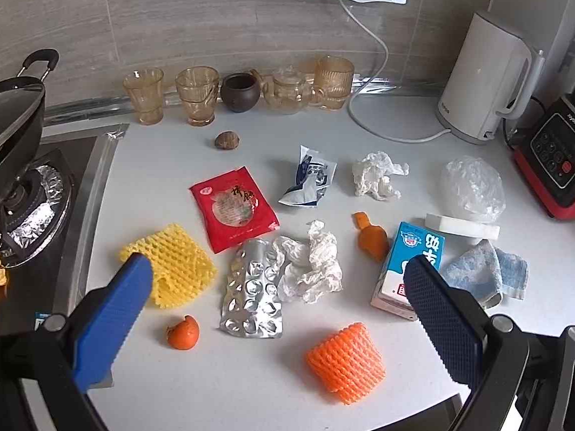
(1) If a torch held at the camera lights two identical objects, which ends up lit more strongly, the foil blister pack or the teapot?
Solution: the foil blister pack
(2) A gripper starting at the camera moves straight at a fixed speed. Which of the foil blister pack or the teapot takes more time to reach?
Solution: the teapot
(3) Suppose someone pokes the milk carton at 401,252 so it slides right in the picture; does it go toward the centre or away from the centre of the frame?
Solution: away from the centre
